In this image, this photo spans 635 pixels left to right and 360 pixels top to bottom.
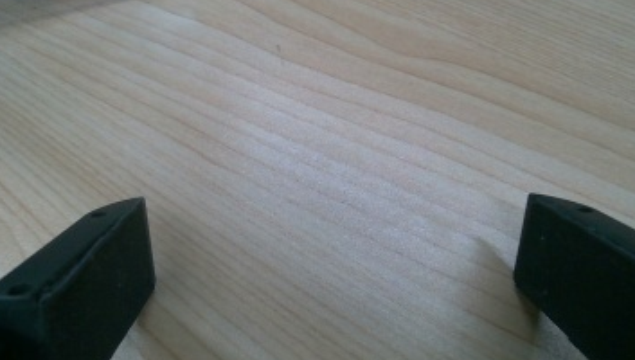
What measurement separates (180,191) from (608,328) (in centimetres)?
9.6

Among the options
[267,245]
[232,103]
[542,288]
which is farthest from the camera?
[232,103]

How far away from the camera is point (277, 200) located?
10.6 centimetres

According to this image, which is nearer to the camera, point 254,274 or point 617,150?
point 254,274

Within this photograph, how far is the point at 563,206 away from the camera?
0.253 feet

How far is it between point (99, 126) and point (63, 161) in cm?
1.4

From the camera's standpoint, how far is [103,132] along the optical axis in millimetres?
114

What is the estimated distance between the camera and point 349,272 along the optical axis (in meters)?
0.097

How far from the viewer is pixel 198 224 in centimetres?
10.2

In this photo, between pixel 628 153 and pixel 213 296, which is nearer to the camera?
pixel 213 296

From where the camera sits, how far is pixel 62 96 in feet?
0.393

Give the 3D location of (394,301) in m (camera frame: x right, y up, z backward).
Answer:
(0.018, -0.029, -0.095)

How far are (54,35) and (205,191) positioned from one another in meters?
0.086

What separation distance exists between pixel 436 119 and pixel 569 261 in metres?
0.060

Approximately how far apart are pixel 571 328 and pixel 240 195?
0.257 ft

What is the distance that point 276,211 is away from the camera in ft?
0.342

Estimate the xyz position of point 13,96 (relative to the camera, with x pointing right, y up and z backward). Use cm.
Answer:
(-9.7, 2.7, -11.9)

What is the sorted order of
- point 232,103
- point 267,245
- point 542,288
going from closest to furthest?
point 542,288
point 267,245
point 232,103

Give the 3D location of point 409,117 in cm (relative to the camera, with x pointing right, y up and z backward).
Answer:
(2.8, 1.9, -12.0)

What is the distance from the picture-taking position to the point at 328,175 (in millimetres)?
110

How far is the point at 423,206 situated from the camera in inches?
4.20

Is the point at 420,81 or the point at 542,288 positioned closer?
the point at 542,288

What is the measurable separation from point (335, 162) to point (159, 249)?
5.3 cm
